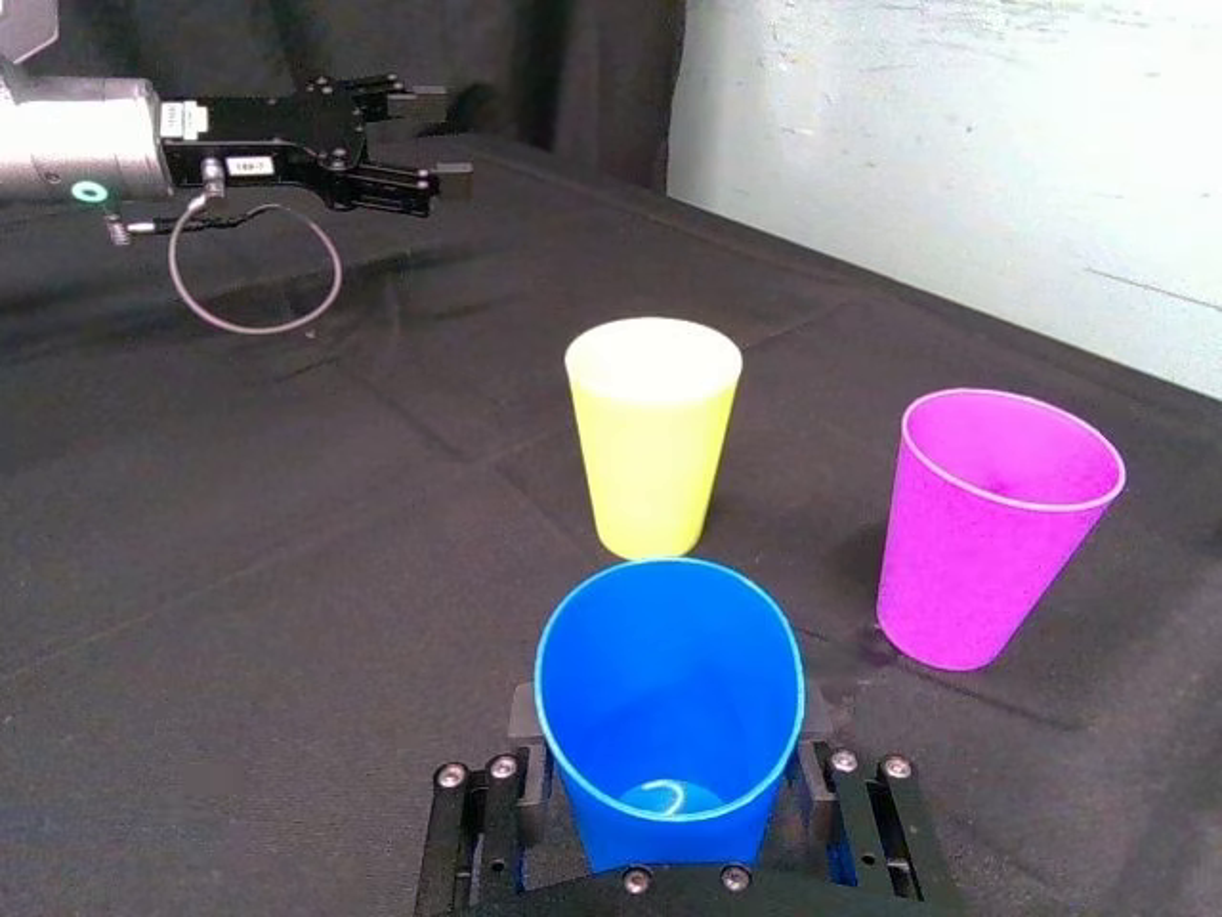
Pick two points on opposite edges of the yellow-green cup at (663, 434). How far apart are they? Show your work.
True size ≈ 5.3 cm
Opposite edges: (583, 450), (726, 423)
Apparent size = √((726 − 583)² + (450 − 423)²) = 146 px
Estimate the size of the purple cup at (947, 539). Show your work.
True size ≈ 9.4 cm
Opposite edges: (882, 627), (1047, 405)
Apparent size = √((1047 − 882)² + (627 − 405)²) = 277 px
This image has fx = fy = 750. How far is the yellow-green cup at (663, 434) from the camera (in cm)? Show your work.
Depth = focal length × true size ÷ apparent size = 750 × 5.3 ÷ 146 = 27.2 cm
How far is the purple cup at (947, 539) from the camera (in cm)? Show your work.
Depth = focal length × true size ÷ apparent size = 750 × 9.4 ÷ 277 = 25.5 cm
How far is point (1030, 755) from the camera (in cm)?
23.5
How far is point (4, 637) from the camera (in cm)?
27.6
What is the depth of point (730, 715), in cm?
18.8
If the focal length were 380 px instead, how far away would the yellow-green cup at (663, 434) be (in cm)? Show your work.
Depth = focal length × true size ÷ apparent size = 380 × 5.3 ÷ 146 = 13.8 cm
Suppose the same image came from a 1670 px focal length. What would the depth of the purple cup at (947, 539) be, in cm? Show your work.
Depth = focal length × true size ÷ apparent size = 1670 × 9.4 ÷ 277 = 56.7 cm
